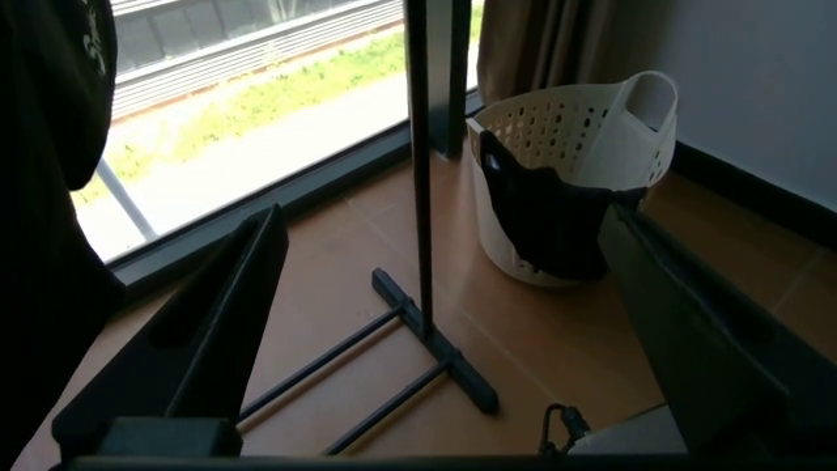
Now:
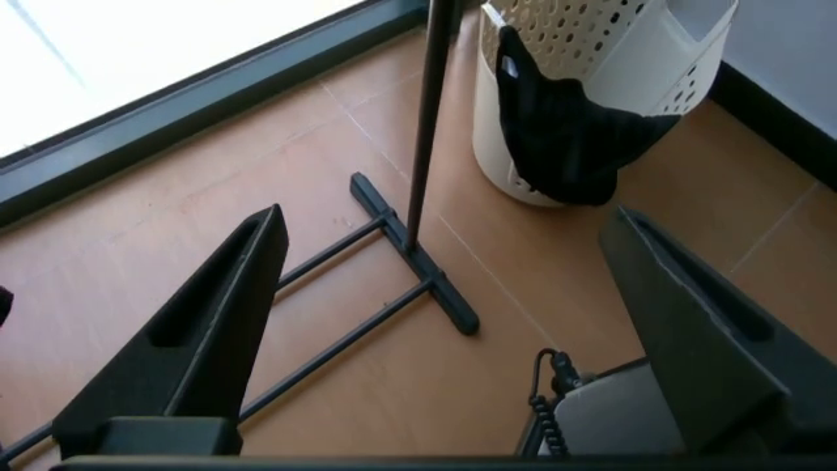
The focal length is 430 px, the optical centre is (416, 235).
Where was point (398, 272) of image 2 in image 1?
[417, 356]
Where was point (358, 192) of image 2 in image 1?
[379, 286]
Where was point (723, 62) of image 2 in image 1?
[700, 151]
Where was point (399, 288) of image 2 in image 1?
[418, 370]
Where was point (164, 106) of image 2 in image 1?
[214, 226]
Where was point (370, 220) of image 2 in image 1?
[390, 309]
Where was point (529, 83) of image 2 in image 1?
[508, 171]
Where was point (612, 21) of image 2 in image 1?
[585, 125]
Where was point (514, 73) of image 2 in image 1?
[497, 167]
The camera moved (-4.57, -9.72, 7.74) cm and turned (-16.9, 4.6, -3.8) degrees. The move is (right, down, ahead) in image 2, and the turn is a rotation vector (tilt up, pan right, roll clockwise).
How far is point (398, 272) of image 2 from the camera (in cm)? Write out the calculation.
In image 1: (417, 356)
Lens distortion: small
With the camera's turn undone = (417, 356) rotated by (16.9, -4.6, 3.8) degrees = (379, 225)
Disparity in y = 225 - 272 = -47 px
Pixels from centre = 225 - 235 = -10 px
Depth = (focal length × move down - pixels from centre × move ahead) / disparity = (430 × (-9.72) - (-10) × 7.74) / (-47) = (-4179.6 - (-77.4)) / (-47) = -4102.2 / (-47) = 87.3 cm
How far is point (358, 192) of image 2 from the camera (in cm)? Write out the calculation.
In image 1: (379, 286)
Lens distortion: small
With the camera's turn undone = (379, 286) rotated by (16.9, -4.6, 3.8) degrees = (344, 154)
Disparity in y = 154 - 192 = -38 px
Pixels from centre = 154 - 235 = -81 px
Depth = (focal length × move down - pixels from centre × move ahead) / disparity = (430 × (-9.72) - (-81) × 7.74) / (-38) = (-4179.6 - (-626.94)) / (-38) = -3552.66 / (-38) = 93.5 cm
